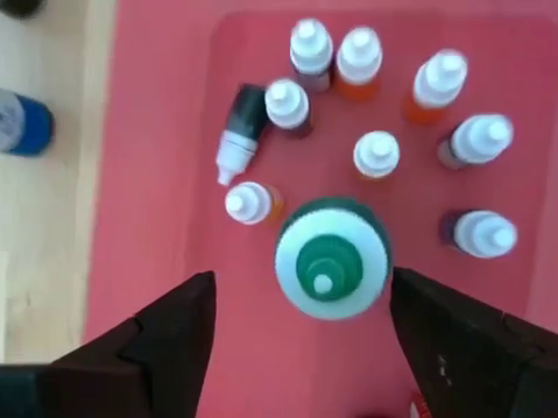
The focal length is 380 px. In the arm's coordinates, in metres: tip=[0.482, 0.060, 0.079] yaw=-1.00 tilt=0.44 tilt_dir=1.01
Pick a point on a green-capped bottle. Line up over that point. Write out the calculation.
Green-capped bottle: pixel (333, 254)
Going straight down, the gripper lands at: (300, 280)
Error right in the image ~ 0.010 m
Error up in the image ~ 0.009 m
Image right, in the arm's axes = (cos(yaw), sin(yaw)) = (cos(-1.00), sin(-1.00)) = (0.540, -0.841)
Image up, in the arm's axes = (-sin(yaw), cos(yaw)) = (0.841, 0.540)
Move = error right * image right + error up * image up = 0.010 * (0.540, -0.841) + 0.009 * (0.841, 0.540) = (0.013, -0.004) m
New position = tip + move = (0.482, 0.060) + (0.013, -0.004) = (0.495, 0.056) m
Length of the move = sqrt(0.013**2 + (-0.004)**2) = 0.014 m
Lined up to begin with (within 0.02 m)? 0.014 < 0.02, so yes
